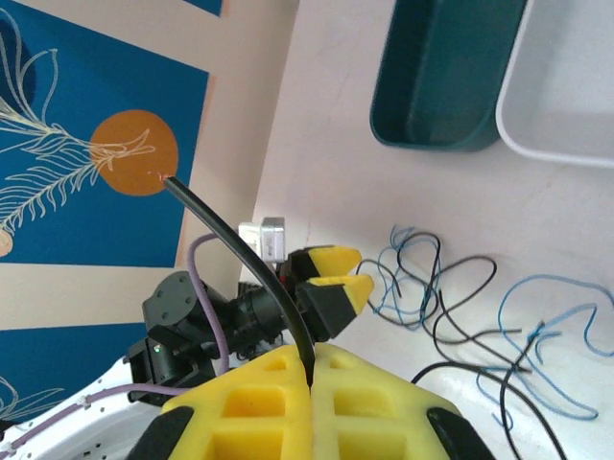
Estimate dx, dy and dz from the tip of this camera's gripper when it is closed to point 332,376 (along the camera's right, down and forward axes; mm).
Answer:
(4, -5, -19)

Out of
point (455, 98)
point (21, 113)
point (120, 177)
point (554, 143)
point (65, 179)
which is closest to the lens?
point (554, 143)

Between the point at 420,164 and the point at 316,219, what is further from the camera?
the point at 316,219

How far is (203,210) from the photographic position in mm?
88

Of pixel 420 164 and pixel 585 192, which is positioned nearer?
pixel 585 192

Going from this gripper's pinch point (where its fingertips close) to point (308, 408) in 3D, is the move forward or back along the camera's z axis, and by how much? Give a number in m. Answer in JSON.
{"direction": "back", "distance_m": 0.030}

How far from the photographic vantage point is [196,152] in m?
0.775

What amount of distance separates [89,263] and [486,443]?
69.2 centimetres

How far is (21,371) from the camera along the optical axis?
26.69 inches

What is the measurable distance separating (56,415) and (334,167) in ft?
1.624

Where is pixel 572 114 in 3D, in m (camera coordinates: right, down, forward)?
(0.258, -0.112, 0.360)

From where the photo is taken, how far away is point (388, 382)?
0.236 ft

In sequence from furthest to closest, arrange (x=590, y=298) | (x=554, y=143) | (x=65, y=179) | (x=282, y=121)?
(x=282, y=121) → (x=65, y=179) → (x=554, y=143) → (x=590, y=298)

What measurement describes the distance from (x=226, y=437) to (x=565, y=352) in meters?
0.395

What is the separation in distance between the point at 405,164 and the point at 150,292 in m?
0.579

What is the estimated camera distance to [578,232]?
1.147 feet

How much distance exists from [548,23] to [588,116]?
9.7 cm

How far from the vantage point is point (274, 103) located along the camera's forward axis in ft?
2.796

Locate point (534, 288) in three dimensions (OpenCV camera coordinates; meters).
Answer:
(0.230, 0.059, 0.374)

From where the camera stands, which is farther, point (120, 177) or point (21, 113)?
point (120, 177)

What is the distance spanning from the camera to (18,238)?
63.0cm

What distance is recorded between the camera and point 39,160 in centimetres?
62.3

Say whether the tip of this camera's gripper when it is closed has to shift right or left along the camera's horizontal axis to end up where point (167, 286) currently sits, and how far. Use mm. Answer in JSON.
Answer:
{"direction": "left", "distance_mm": 138}

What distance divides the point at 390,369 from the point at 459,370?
99 millimetres

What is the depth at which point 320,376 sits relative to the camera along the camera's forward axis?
0.074m

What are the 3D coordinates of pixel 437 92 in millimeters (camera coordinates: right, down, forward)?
(170, -176, 480)

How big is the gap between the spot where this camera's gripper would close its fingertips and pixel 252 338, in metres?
0.330
